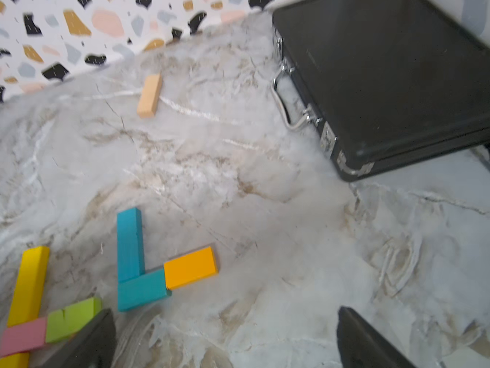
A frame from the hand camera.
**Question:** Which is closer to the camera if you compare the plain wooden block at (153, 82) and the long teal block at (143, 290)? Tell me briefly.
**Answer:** The long teal block sits closer.

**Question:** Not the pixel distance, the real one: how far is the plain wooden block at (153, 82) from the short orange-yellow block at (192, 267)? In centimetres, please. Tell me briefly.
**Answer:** Roughly 33.2 cm in a straight line.

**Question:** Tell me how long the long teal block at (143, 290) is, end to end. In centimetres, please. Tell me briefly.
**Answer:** About 5.9 cm.

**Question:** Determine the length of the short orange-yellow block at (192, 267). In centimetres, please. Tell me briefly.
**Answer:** Around 6.1 cm, longest side.

